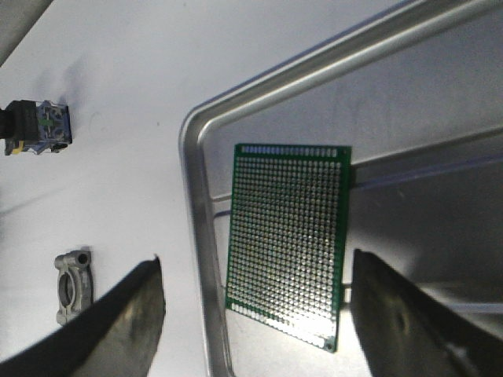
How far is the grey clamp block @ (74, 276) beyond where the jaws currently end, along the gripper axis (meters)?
0.138 m.
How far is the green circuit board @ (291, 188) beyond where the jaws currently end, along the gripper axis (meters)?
0.053 m.
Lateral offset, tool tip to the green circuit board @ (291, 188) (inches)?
Right: 0.6 in.
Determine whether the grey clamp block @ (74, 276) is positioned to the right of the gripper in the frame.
No.
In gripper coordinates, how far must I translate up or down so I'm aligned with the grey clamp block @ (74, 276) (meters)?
Down: 0.093 m.
